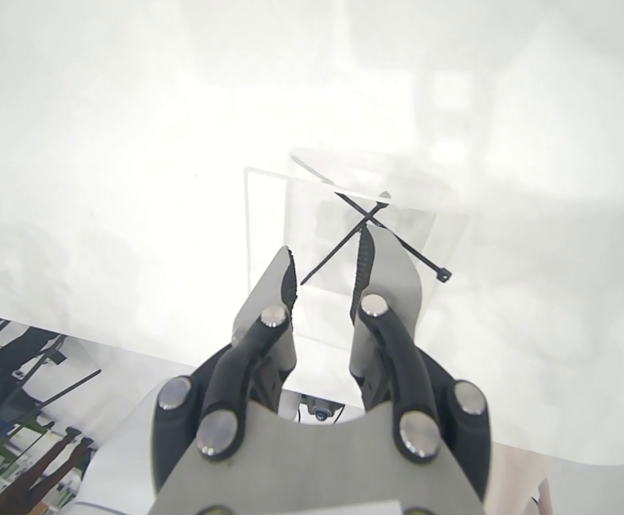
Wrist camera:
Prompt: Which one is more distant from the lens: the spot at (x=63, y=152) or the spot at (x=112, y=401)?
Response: Probably the spot at (x=112, y=401).

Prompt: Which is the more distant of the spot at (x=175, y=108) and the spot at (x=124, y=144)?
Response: Looks like the spot at (x=124, y=144).

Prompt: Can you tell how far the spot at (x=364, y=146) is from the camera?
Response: The camera is 12.5cm from the spot at (x=364, y=146).

